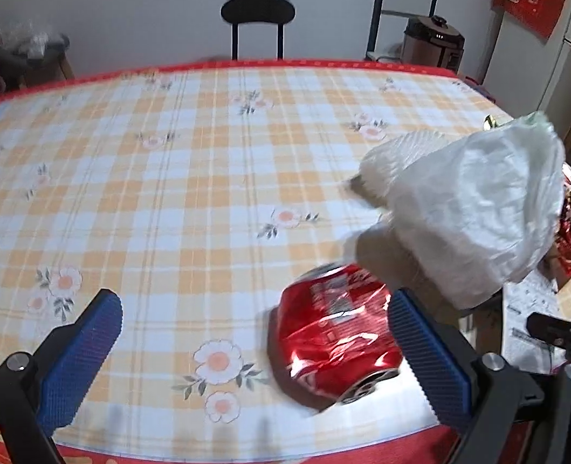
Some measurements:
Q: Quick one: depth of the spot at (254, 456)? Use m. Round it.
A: 0.21 m
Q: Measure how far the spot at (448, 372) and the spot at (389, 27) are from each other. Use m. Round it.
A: 1.72 m
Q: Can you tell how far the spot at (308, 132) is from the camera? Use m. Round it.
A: 0.45 m
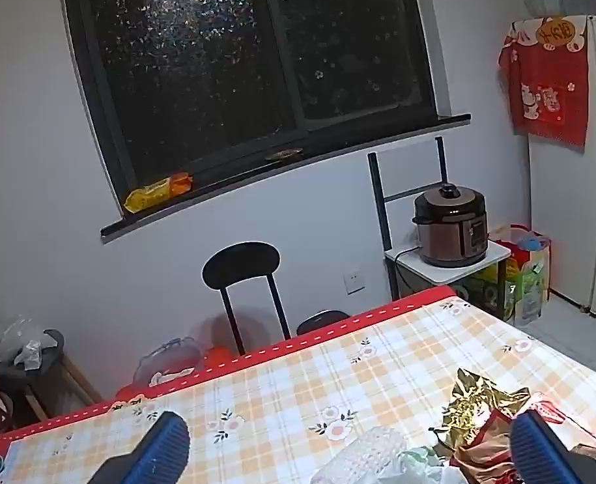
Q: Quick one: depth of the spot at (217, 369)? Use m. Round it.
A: 0.74 m
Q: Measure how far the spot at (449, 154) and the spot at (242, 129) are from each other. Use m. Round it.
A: 0.90 m
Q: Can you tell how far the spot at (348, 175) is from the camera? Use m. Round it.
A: 1.58 m
